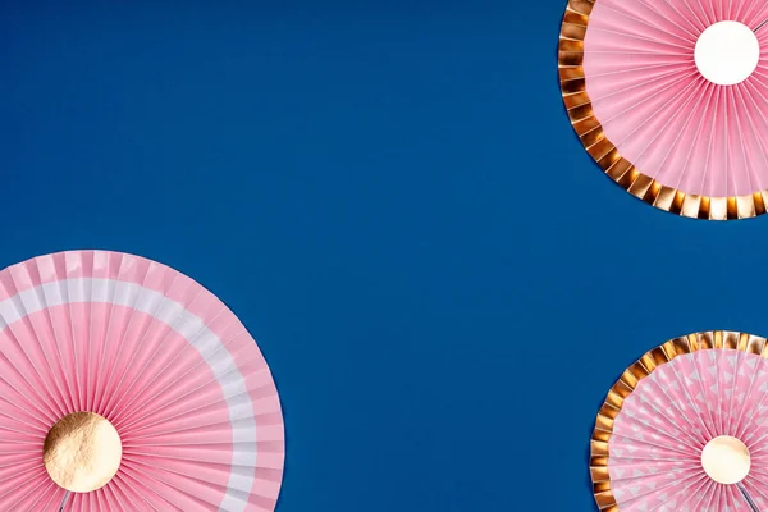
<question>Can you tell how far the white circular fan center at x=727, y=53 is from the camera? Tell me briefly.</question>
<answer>The white circular fan center at x=727, y=53 sits about 72.3 cm away.</answer>
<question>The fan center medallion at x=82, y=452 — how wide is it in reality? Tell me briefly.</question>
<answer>Maybe 4.8 cm.</answer>
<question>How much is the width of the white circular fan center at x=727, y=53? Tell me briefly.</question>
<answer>My estimate is 4.0 cm.</answer>
